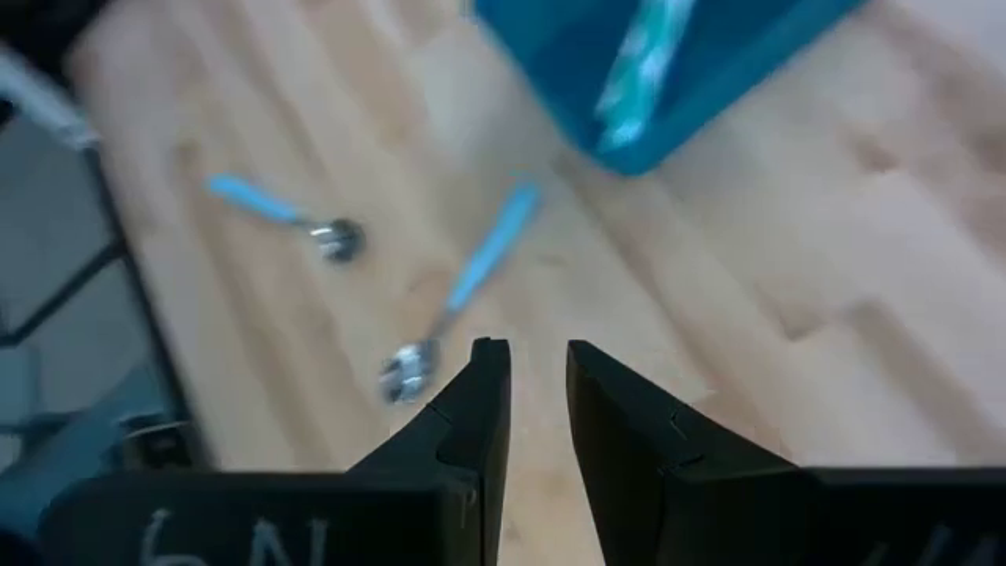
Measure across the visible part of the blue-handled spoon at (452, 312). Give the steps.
Real size: about 15.4 cm
Endpoints: (387, 400), (538, 197)
Size in pixels = sqrt((538 - 387)^2 + (400 - 197)^2) = 253 px
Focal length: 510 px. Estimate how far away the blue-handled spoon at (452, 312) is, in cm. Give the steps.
Depth = focal length * real size / size in pixels = 510 * 15.4 / 253 = 31.0 cm
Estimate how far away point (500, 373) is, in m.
0.088
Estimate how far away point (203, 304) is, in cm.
39.3
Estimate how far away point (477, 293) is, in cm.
31.0
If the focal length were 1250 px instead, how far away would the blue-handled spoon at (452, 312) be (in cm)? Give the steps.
Depth = focal length * real size / size in pixels = 1250 * 15.4 / 253 = 76.1 cm
